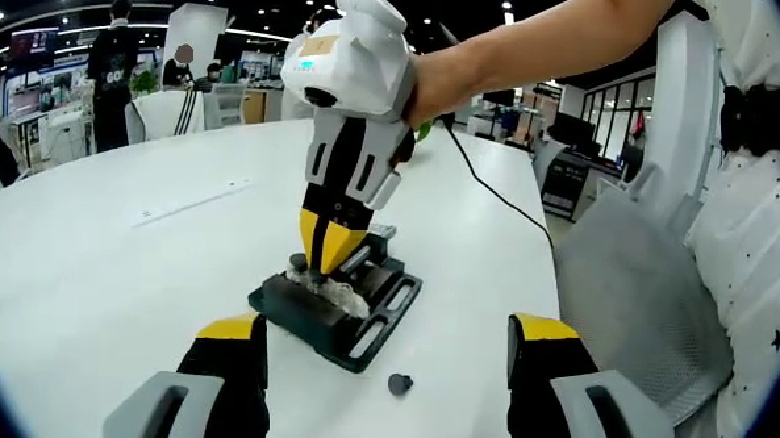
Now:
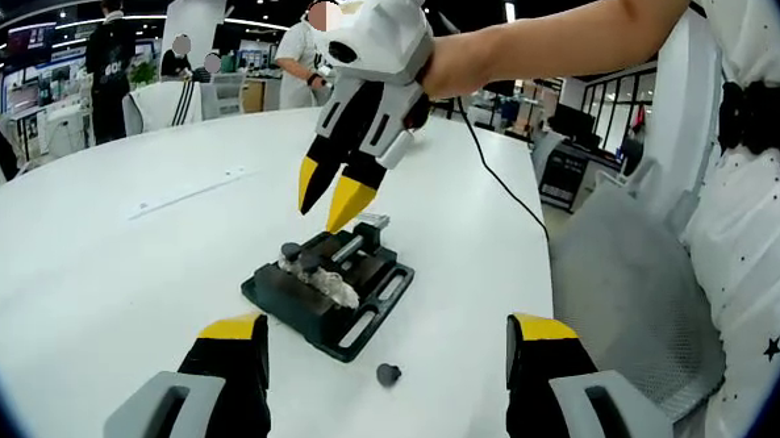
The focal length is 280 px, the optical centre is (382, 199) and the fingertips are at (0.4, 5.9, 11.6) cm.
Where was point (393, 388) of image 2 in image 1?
[404, 397]
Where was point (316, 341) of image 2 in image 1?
[326, 352]
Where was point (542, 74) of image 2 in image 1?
[534, 83]
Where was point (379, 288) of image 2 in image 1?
[387, 298]
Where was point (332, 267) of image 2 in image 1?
[341, 278]
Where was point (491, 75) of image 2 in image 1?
[479, 91]
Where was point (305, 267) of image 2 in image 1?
[315, 278]
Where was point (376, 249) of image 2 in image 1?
[384, 259]
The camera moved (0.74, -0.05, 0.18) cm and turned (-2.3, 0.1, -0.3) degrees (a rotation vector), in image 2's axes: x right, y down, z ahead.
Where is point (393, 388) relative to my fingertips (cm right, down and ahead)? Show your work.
In image 1: (404, 397)
Lens distortion: too large to triangulate
Depth by eye: about 18.6 cm
Right of the camera: about 0.9 cm
Down from the camera: about 15.2 cm
Offset = (right, down, depth) - fingertips = (0.9, 15.2, 18.6) - (0.4, 5.9, 11.6) = (0.5, 9.3, 7.0) cm
Would closing now pinch that exact spot? no
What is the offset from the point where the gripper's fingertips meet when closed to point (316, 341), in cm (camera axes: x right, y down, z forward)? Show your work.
In image 1: (326, 352)
Lens distortion: large, but it mostly cancels out here
Without the rotation = (326, 352) rotated by (2.3, -0.1, 0.3) degrees = (326, 337)
Shift in x = 326 - 316 = 10 px
Pixels from centre = 326 - 382 = -56 px
Depth = (focal length * move right - pixels from centre * move ahead) / shift = (280 * 0.74 - (-56) * 0.18) / 10 = (207.2 - (-10.08)) / 10 = 217.28 / 10 = 21.7 cm
Right of the camera: about -5.8 cm
Down from the camera: about 12.5 cm
Offset = (right, down, depth) - fingertips = (-5.8, 12.5, 21.7) - (0.4, 5.9, 11.6) = (-6.2, 6.6, 10.1) cm
Would closing now pinch that exact spot? no
